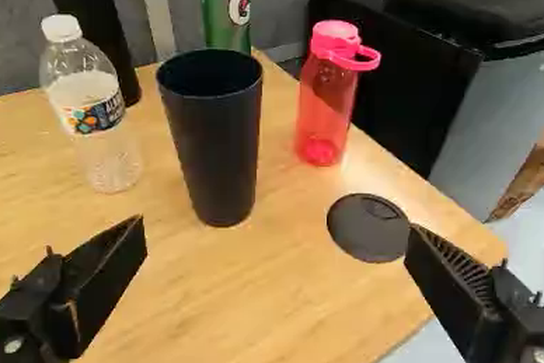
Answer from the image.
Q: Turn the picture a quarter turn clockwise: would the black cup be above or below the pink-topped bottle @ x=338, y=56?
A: above
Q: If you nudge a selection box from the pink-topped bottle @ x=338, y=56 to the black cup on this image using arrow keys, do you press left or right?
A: left
